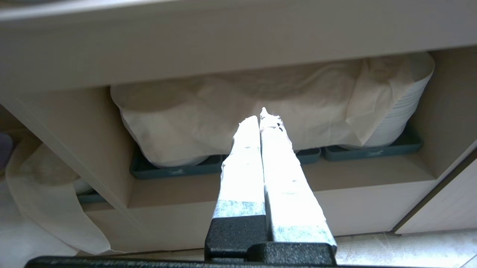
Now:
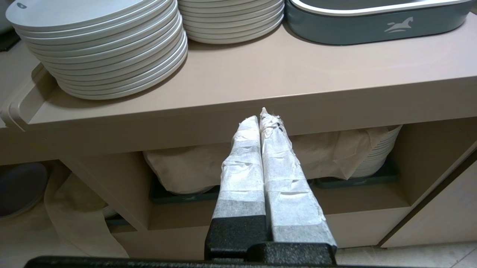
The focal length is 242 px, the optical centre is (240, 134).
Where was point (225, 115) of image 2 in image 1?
[208, 14]
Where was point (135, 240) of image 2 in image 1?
[114, 221]
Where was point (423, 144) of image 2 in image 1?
[456, 100]
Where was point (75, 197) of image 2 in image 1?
[43, 169]
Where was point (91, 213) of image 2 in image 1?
[60, 187]
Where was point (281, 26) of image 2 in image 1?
out of view
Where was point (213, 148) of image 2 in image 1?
[202, 105]
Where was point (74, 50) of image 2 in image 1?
out of view
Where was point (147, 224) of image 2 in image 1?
[127, 201]
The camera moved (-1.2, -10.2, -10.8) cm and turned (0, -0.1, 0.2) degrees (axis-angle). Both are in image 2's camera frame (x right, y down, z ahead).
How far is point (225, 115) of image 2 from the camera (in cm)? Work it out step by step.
In image 1: (208, 14)
Lens distortion: small
With the camera's turn undone = (208, 14) rotated by (0, 0.1, -0.2) degrees = (208, 14)
Shift in y = 14 - 115 = -101 px
Pixels from centre = 14 - 134 = -120 px
Depth = (focal length * move down - pixels from centre * move ahead) / shift = (242 * (-10.2) - (-120) * (-10.8)) / (-101) = (-2468.4 - 1296) / (-101) = -3764.4 / (-101) = 37.3 cm
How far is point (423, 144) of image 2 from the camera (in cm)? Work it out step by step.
In image 1: (456, 100)
Lens distortion: small
With the camera's turn undone = (456, 100) rotated by (0, 0.1, -0.2) degrees = (457, 99)
Shift in y = 99 - 144 = -45 px
Pixels from centre = 99 - 134 = -35 px
Depth = (focal length * move down - pixels from centre * move ahead) / shift = (242 * (-10.2) - (-35) * (-10.8)) / (-45) = (-2468.4 - 378) / (-45) = -2846.4 / (-45) = 63.3 cm
